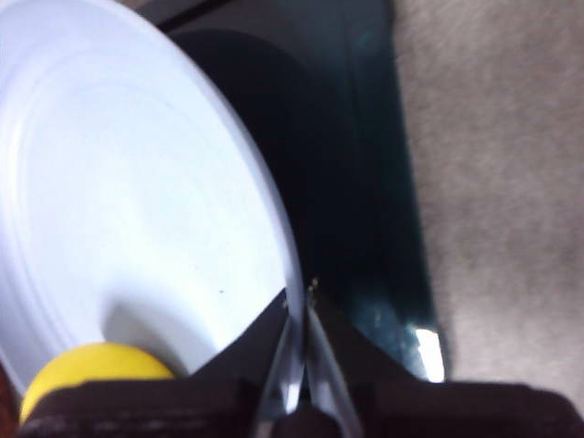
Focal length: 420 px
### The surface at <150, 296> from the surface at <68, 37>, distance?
107 mm

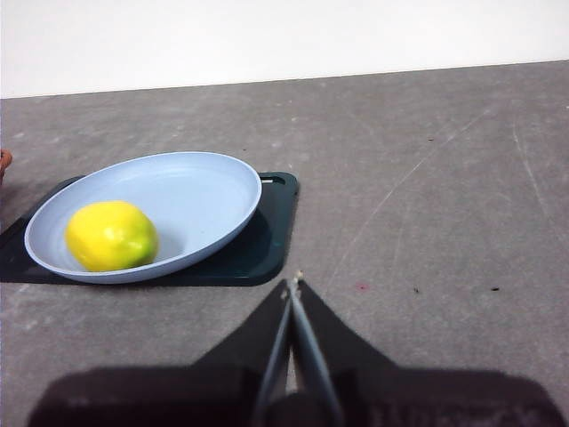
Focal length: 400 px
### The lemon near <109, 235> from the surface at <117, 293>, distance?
57 mm

